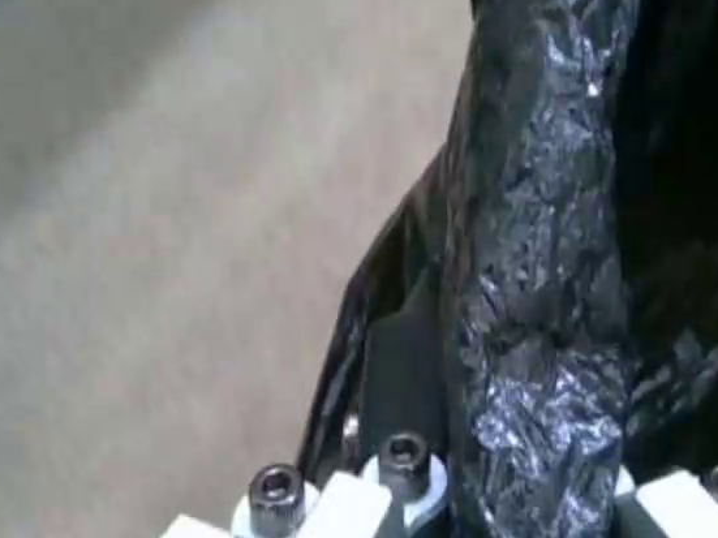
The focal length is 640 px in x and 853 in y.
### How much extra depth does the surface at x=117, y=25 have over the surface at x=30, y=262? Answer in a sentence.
That's about 8.9 cm.

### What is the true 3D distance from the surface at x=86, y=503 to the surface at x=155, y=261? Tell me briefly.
Close to 13.7 cm.

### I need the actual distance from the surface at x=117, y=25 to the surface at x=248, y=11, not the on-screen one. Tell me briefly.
Straight line: 10.9 cm.

